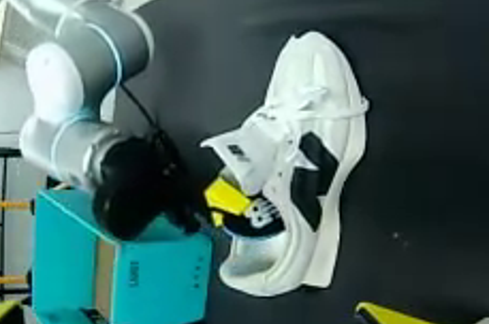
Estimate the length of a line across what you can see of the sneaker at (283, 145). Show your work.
True size: about 28.2 cm
Edge pixels: (247, 293), (312, 32)
Size in pixels = sqrt((312 - 247)^2 + (293 - 32)^2) = 269 px
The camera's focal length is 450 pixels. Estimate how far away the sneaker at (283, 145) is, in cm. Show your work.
Depth = focal length * true size / size in pixels = 450 * 28.2 / 269 = 47.2 cm
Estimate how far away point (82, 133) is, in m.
0.576
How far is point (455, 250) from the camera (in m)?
0.353
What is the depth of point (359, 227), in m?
0.449
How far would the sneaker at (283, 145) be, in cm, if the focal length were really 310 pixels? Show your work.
Depth = focal length * true size / size in pixels = 310 * 28.2 / 269 = 32.5 cm
